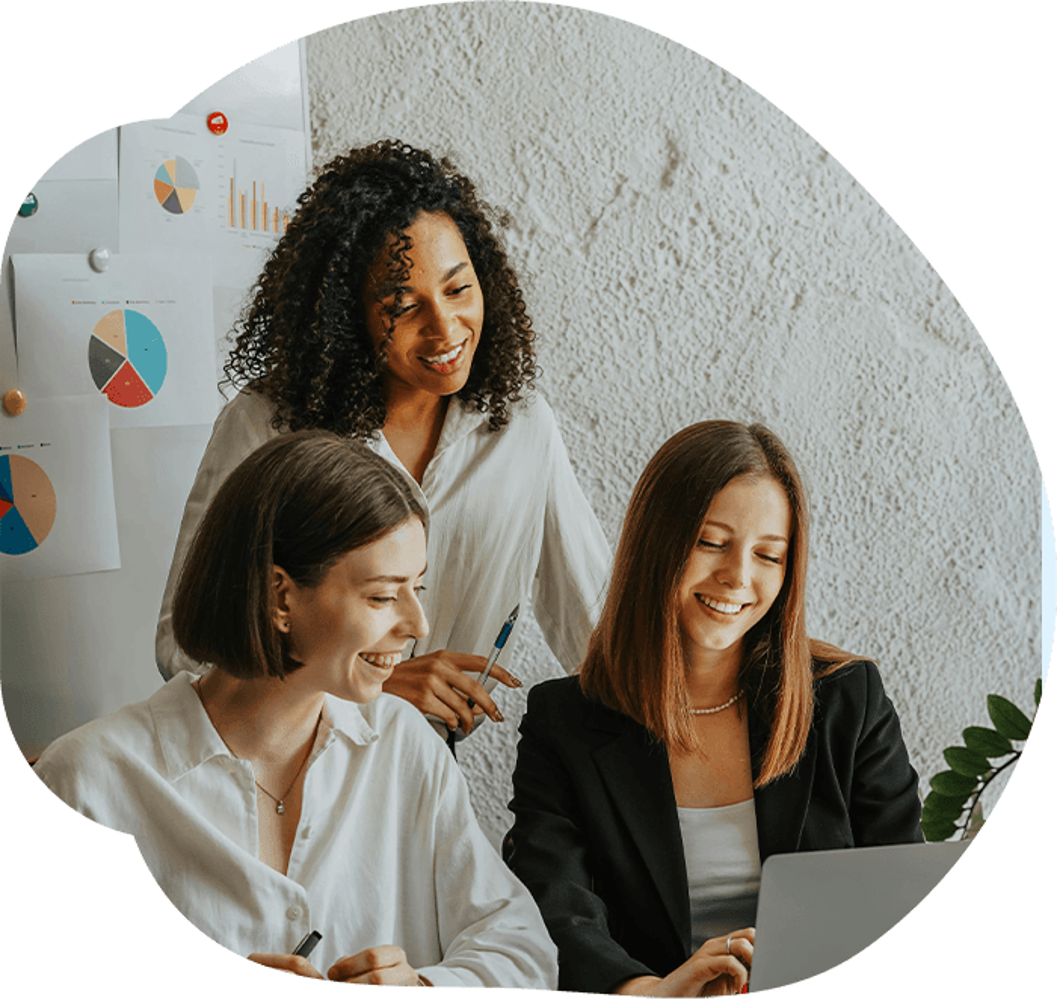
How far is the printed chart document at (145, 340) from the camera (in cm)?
191.0
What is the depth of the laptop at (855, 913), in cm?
181.8
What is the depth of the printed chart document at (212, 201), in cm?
189.8
